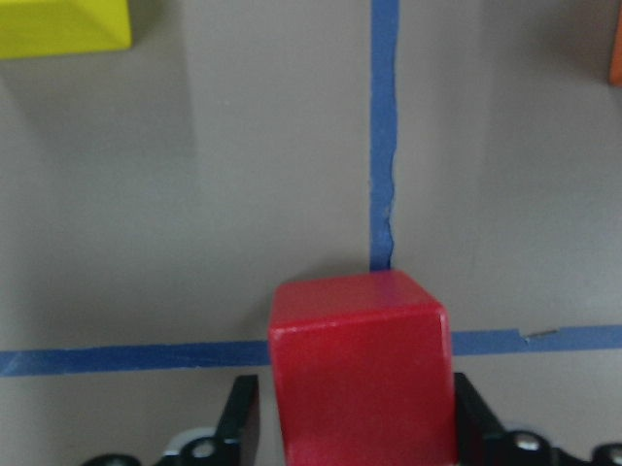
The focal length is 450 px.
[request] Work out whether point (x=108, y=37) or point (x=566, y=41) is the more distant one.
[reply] point (x=566, y=41)
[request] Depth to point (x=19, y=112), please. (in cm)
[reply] 15.4
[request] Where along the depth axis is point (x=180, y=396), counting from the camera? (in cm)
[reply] 17.3
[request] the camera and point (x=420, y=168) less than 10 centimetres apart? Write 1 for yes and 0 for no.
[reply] 0
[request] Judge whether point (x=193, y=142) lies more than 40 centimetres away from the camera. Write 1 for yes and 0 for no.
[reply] 0
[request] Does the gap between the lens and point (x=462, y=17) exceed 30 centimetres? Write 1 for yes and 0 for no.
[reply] 0
